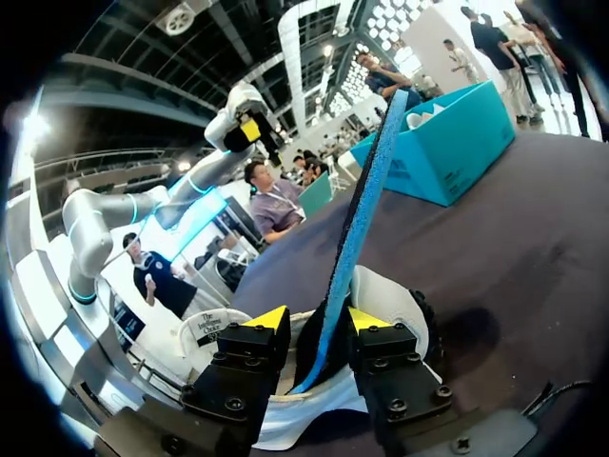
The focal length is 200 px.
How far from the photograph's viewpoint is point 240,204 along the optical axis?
15.970 ft

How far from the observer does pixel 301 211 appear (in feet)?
5.609

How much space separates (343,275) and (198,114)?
277.84 inches

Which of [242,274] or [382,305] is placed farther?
[242,274]

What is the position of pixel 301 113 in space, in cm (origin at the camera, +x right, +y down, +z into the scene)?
(-64.3, -465.5, 675.0)

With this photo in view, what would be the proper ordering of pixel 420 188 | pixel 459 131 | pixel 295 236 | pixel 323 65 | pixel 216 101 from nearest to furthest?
pixel 459 131, pixel 420 188, pixel 295 236, pixel 216 101, pixel 323 65

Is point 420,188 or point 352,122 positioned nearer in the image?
point 420,188

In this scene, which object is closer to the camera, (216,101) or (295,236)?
(295,236)

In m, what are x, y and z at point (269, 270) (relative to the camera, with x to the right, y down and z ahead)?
(-0.160, 0.123, 0.649)

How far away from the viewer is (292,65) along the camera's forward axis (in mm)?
4594

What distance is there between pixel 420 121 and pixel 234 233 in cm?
435.6

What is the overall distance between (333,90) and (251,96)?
7769 mm

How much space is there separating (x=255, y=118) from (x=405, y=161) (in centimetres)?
31.9

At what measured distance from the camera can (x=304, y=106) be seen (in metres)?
6.626

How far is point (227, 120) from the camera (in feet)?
1.464

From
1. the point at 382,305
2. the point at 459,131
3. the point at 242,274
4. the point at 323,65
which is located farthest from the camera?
the point at 323,65

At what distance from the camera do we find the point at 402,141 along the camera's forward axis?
27.5 cm

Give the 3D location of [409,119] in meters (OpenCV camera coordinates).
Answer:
(0.273, -0.341, 0.480)

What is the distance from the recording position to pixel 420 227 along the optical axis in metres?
0.300

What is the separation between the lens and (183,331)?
0.394ft

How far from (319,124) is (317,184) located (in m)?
6.338

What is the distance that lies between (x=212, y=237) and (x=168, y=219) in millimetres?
3690

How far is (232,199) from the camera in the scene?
487.3 centimetres
